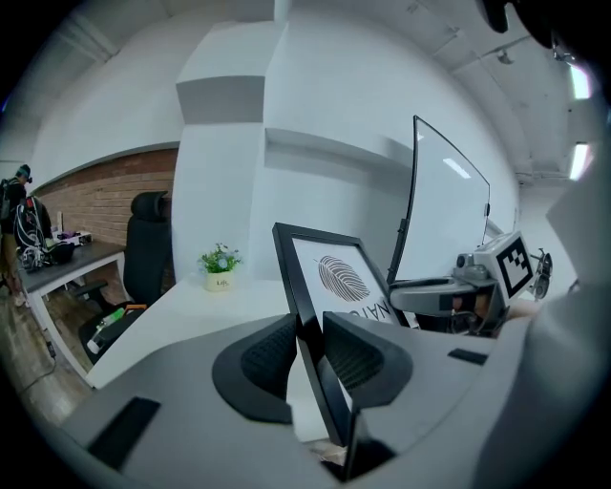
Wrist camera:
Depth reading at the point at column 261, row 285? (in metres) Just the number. 0.62
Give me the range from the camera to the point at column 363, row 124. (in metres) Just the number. 0.61
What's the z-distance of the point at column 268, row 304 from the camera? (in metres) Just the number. 0.49
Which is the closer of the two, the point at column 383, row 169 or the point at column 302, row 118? point at column 302, row 118
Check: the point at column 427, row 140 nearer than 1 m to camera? Yes
